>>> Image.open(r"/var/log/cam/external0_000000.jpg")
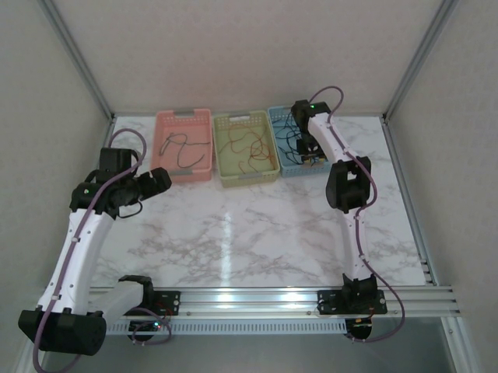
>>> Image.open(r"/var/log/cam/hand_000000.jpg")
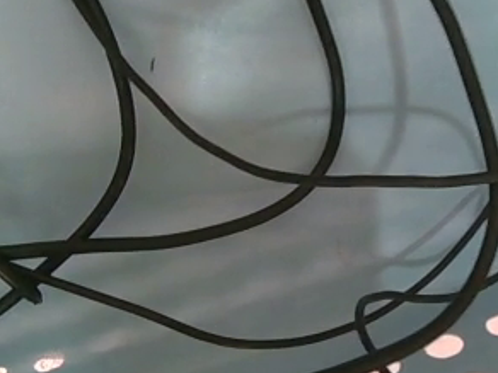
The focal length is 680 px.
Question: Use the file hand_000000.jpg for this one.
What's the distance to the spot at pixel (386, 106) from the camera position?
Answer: 14.3 cm.

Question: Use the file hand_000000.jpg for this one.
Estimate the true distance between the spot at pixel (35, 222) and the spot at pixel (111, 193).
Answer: About 1.6 cm apart.

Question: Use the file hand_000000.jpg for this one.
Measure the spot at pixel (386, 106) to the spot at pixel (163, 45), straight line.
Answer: My estimate is 4.7 cm.

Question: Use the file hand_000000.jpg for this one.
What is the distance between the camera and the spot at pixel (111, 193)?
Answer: Around 14.0 cm.

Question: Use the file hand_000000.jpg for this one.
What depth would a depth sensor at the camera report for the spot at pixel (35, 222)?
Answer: I'd say 14.1 cm.

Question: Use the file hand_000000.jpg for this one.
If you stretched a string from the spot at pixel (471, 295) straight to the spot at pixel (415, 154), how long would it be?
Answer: Roughly 3.4 cm.

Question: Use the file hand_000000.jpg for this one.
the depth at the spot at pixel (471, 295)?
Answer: Its depth is about 14.4 cm.

